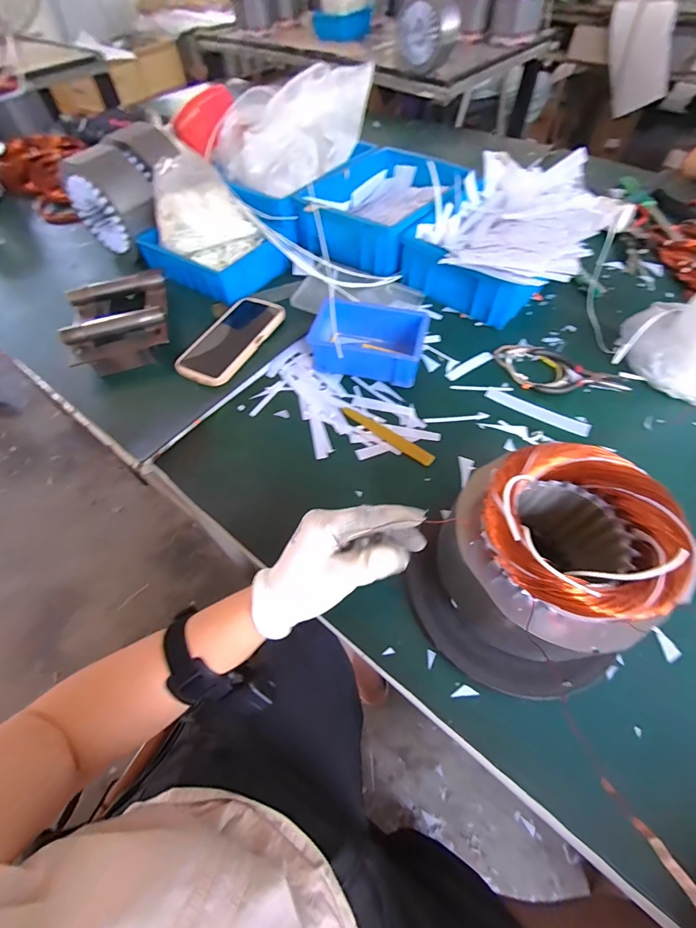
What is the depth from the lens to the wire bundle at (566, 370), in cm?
51.7
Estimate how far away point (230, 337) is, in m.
0.540
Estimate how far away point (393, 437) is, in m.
0.466
